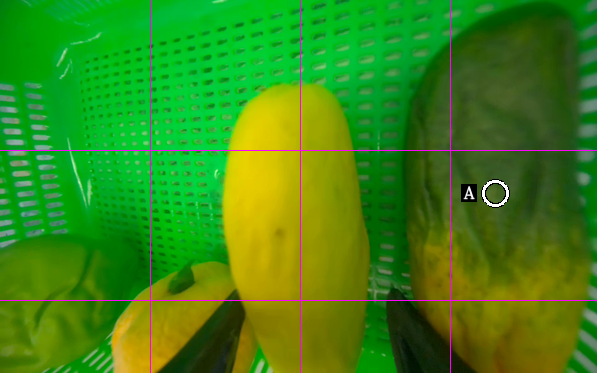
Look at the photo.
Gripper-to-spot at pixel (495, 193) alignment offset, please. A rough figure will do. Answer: 48 millimetres to the right and 60 millimetres up
